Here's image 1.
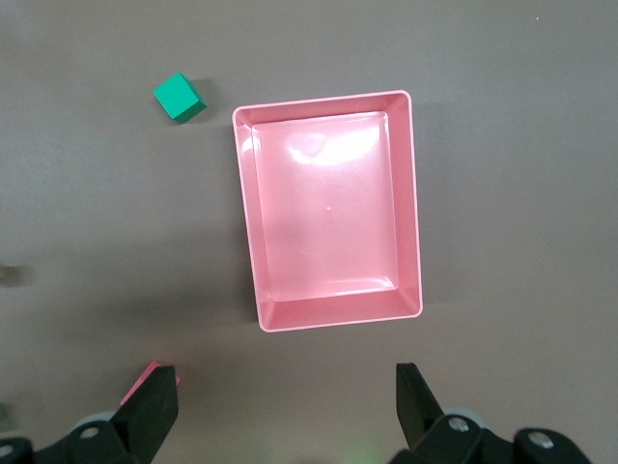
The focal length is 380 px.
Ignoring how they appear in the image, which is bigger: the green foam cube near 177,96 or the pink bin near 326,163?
the pink bin
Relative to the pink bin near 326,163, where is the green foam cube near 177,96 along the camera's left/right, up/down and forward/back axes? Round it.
left: 22 cm, up: 9 cm, back: 7 cm
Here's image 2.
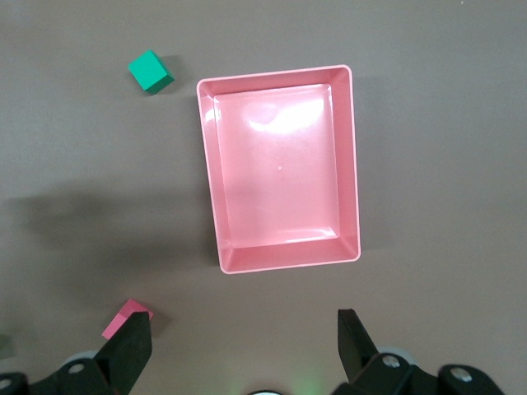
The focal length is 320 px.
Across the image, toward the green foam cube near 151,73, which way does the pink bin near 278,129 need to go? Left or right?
left
